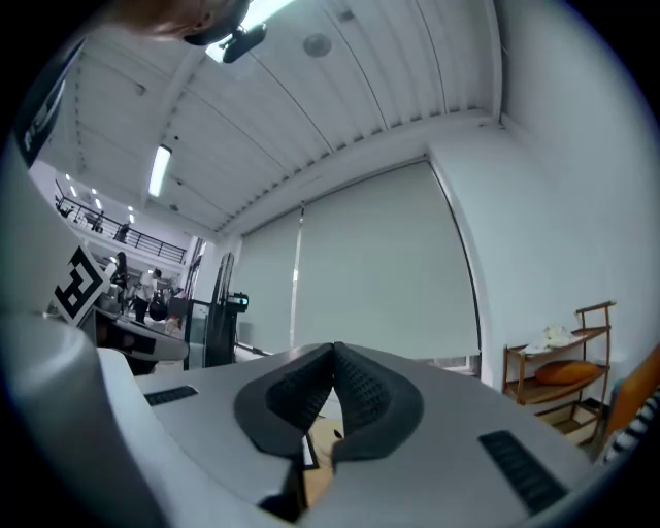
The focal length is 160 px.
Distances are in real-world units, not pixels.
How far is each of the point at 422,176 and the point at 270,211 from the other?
239.7 centimetres

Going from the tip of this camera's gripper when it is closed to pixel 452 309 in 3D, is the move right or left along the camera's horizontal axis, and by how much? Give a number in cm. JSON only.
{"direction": "right", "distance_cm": 92.8}

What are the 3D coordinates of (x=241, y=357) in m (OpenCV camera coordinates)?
(-1.340, 1.356, 1.881)

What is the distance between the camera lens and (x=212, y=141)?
1.495 metres

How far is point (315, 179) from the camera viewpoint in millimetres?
2041

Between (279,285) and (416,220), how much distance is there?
1.830 meters

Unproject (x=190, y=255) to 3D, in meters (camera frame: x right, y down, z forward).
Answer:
(-6.873, -0.396, 5.934)

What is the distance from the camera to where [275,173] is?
2.190 meters

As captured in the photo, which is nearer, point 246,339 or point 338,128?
point 338,128

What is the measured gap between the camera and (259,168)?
6.787 ft

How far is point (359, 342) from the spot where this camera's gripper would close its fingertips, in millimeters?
1414

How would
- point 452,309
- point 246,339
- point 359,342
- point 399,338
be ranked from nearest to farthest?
point 452,309, point 399,338, point 359,342, point 246,339

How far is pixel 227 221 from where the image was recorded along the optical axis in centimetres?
325.5

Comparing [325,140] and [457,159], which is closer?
[457,159]

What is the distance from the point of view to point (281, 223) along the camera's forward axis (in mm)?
2525

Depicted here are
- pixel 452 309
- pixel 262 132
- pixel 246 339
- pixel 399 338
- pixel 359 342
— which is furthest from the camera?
pixel 246 339

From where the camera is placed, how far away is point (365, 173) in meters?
1.879

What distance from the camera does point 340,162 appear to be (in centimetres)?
177.8

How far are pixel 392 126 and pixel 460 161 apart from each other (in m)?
0.955

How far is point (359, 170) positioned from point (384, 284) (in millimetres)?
1475

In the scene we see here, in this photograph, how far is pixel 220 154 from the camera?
67.15 inches

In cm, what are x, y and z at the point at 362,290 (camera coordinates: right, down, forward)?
(26.6, 25.6, 147.4)

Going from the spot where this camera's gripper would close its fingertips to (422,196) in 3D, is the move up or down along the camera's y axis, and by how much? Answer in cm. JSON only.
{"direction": "up", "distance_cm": 74.5}

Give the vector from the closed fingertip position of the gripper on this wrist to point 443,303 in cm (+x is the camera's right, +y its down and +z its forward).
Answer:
(87.6, 26.7, 97.8)

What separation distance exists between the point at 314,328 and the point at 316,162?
2.195m

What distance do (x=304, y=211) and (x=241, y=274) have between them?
1.704 m
